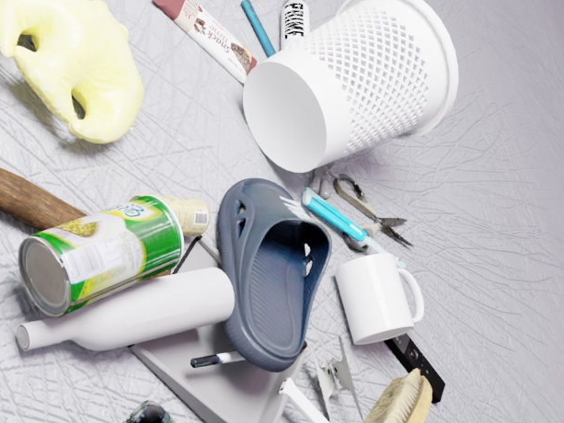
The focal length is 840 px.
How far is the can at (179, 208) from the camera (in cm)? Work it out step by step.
Edge pixels: (135, 199), (207, 207)
True size across the view ≈ 7.1 cm
Size in pixels = sqrt((207 - 135)^2 + (207 - 199)^2) = 72 px
Distance = focal length * true size / size in pixels = 840 * 7.1 / 72 = 82.8 cm
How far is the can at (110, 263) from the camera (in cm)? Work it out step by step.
Edge pixels: (22, 285), (178, 222)
True size across the view ≈ 13.6 cm
Size in pixels = sqrt((178 - 22)^2 + (285 - 222)^2) = 168 px
Distance = focal length * true size / size in pixels = 840 * 13.6 / 168 = 68.0 cm
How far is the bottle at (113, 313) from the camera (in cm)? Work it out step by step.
Edge pixels: (17, 344), (233, 288)
True size across the view ≈ 19.1 cm
Size in pixels = sqrt((233 - 17)^2 + (344 - 288)^2) = 223 px
Distance = focal length * true size / size in pixels = 840 * 19.1 / 223 = 71.9 cm
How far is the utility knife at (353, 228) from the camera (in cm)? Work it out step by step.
Edge pixels: (302, 193), (402, 268)
True size across the view ≈ 15.7 cm
Size in pixels = sqrt((402 - 302)^2 + (268 - 193)^2) = 125 px
Distance = focal length * true size / size in pixels = 840 * 15.7 / 125 = 105.5 cm
